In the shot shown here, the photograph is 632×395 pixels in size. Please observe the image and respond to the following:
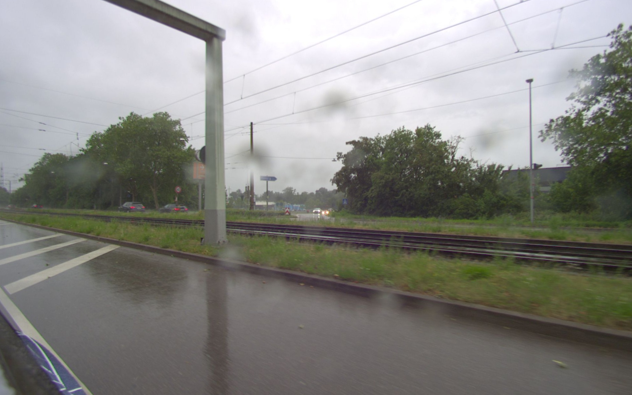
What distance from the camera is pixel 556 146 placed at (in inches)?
1105

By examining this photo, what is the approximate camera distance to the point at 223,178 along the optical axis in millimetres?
9179

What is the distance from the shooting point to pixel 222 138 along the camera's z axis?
9.20 meters

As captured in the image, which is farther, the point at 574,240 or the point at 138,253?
the point at 574,240

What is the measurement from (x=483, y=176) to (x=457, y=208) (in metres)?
4.58

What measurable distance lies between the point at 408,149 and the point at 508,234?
31.7m

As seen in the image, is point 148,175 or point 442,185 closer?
point 442,185

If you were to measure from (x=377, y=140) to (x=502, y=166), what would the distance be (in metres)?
16.9

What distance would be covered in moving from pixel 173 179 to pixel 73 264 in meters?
66.3

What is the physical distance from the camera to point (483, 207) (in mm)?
32365

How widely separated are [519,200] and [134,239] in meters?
33.7

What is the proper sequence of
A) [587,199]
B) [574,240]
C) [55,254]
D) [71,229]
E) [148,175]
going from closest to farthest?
[55,254]
[574,240]
[71,229]
[587,199]
[148,175]

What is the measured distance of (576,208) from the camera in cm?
3039

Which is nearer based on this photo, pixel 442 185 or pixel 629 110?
pixel 629 110

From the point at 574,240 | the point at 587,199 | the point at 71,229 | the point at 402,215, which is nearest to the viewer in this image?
the point at 574,240

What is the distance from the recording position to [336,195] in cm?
5306

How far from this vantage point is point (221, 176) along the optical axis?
359 inches

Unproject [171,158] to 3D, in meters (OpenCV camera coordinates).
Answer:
(-26.44, -6.95, 60.69)

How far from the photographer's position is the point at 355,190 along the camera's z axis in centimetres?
4828

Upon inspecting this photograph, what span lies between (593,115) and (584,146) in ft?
8.05

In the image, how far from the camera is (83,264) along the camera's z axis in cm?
829

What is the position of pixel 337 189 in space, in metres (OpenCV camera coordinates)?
(3.51, -1.29, 53.24)

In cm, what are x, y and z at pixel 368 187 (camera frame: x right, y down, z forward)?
(773, -154, 4936)
